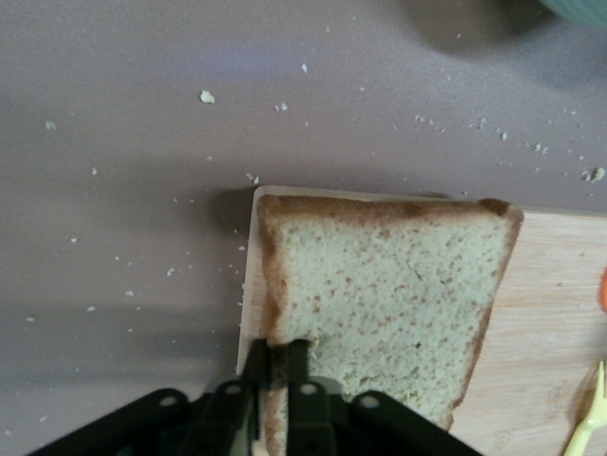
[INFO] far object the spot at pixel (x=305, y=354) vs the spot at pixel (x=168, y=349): spot at pixel (x=168, y=349)
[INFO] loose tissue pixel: Not in this picture.
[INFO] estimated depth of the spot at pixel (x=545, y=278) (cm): 20.2
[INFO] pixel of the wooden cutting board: (x=551, y=313)
